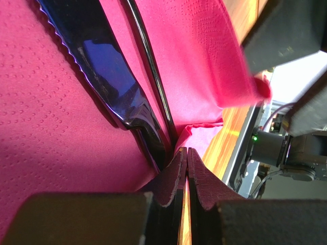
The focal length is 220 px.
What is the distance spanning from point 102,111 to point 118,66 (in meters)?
0.018

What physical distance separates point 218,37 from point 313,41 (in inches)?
3.20

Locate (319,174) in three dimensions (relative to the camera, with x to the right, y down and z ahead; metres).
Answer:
(0.261, 0.087, 0.341)

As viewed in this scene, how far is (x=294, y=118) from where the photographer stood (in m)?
0.093

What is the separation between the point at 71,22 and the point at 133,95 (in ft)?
0.120

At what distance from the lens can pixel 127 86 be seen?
0.091m

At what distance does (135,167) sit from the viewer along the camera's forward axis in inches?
4.58

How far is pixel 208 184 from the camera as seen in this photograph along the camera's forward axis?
0.083 m

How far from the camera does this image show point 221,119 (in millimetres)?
200

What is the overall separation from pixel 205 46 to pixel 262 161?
1.150 feet

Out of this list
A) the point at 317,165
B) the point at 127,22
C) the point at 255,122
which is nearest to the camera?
the point at 127,22

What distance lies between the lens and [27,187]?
2.79 inches

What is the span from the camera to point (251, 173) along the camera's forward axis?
0.463 metres

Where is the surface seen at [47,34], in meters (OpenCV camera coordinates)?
(-0.031, -0.024, 0.064)

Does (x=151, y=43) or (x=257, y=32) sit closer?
(x=151, y=43)

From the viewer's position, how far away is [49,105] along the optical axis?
7.0 centimetres

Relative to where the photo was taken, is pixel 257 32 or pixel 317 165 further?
pixel 317 165
